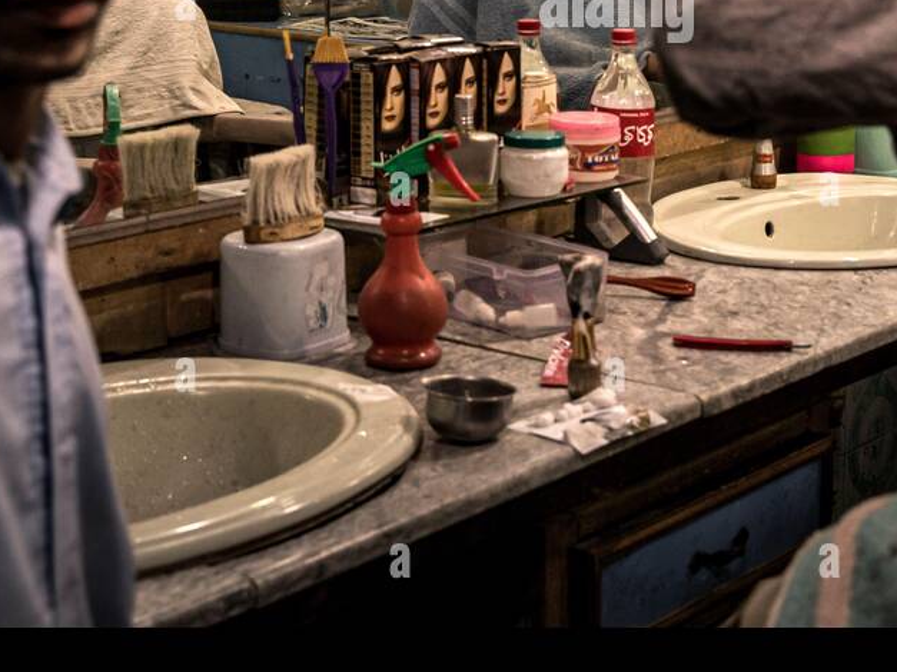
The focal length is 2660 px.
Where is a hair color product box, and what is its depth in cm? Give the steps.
Pixel: (376, 119)
Endpoints: (364, 205), (386, 52)
Apparent size = √((386 − 364)² + (205 − 52)²) = 155 px
True size ≈ 16.1 cm
Distance from the camera = focal length × true size ÷ apparent size = 2660 × 16.1 ÷ 155 = 276.3 cm
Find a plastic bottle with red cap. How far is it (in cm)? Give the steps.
Pixel: (630, 113)
Endpoints: (615, 30), (647, 215)
Apparent size = √((647 − 615)² + (215 − 30)²) = 188 px
True size ≈ 21.7 cm
Distance from the camera = focal length × true size ÷ apparent size = 2660 × 21.7 ÷ 188 = 307.0 cm
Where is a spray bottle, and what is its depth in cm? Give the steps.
Pixel: (404, 266)
Endpoints: (394, 369), (424, 137)
Apparent size = √((424 − 394)² + (369 − 137)²) = 234 px
True size ≈ 22.7 cm
Distance from the camera = focal length × true size ÷ apparent size = 2660 × 22.7 ÷ 234 = 258.0 cm
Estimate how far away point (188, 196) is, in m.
2.707
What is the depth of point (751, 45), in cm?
183.9
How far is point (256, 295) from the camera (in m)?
2.589
